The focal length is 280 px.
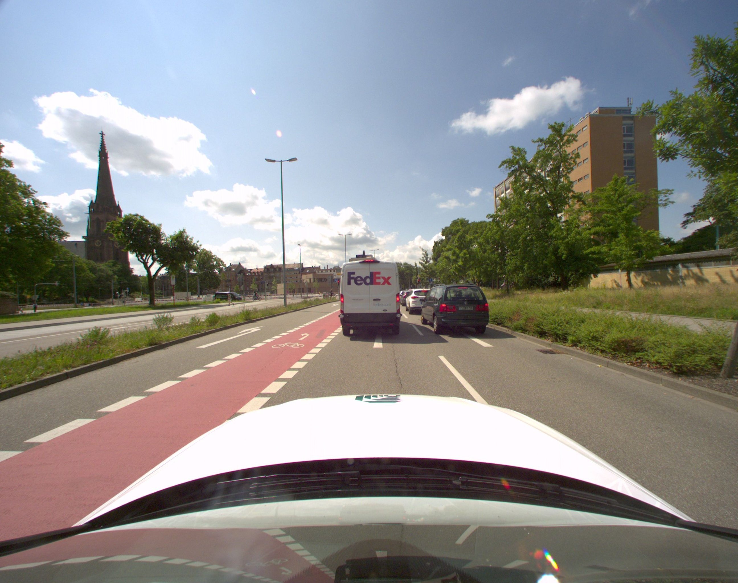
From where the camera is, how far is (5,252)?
32.5 meters

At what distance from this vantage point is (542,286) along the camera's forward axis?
3683 centimetres

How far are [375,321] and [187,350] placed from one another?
5.28 meters

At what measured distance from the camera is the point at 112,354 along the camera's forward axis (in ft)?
19.7

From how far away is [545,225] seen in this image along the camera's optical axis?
28626 millimetres

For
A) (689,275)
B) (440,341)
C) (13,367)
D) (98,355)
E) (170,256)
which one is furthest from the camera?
(170,256)

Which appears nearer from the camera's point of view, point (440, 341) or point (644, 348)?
point (644, 348)

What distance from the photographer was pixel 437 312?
939 cm

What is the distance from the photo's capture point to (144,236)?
105 ft

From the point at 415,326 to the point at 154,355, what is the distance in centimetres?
875

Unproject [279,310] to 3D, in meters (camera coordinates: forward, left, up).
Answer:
(18.74, 6.45, -1.41)

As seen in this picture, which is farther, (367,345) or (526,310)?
(526,310)

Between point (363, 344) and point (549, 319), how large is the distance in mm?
5267

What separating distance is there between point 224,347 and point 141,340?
2.52m

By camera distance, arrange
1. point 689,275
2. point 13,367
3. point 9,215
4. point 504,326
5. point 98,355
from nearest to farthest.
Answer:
point 13,367 < point 98,355 < point 504,326 < point 689,275 < point 9,215

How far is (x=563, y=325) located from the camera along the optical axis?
7.26 metres

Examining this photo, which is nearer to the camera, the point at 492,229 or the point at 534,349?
the point at 534,349

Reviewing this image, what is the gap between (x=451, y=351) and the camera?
6.89m

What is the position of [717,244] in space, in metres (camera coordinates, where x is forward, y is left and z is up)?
(13.53, -16.81, 2.21)

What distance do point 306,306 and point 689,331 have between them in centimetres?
2337

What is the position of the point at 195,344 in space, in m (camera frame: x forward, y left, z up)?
(8.24, 5.33, -1.60)

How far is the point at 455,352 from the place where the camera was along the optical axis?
6.77 meters

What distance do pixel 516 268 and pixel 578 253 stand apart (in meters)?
6.42
